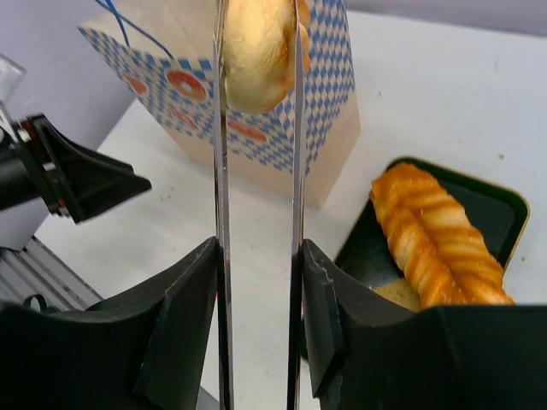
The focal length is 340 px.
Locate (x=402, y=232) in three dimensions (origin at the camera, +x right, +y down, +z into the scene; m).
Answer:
(0.152, 0.027, 0.394)

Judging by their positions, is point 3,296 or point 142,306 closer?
point 142,306

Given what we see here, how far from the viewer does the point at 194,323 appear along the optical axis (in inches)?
4.03

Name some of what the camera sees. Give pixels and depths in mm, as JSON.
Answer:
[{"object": "paper bag", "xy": [278, 147], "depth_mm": 369}, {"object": "twisted golden baguette", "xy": [436, 235], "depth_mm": 373}, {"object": "pale round roll", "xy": [259, 51], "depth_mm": 137}, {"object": "tray", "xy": [504, 213], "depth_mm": 425}]

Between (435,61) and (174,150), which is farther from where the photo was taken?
(174,150)

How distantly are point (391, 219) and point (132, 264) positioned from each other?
1.423 feet

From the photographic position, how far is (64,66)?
65.5 centimetres

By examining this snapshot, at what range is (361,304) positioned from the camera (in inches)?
3.11

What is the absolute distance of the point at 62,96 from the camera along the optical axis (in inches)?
26.54

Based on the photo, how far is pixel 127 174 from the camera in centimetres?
35.6

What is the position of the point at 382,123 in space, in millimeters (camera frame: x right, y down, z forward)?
(174, -139, 535)

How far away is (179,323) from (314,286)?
4.0 cm

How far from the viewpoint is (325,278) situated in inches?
3.88

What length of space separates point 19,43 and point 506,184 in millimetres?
816

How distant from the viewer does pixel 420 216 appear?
39.2cm

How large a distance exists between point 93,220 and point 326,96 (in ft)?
1.696

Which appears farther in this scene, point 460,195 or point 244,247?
point 244,247

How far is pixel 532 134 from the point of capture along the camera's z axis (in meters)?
0.456
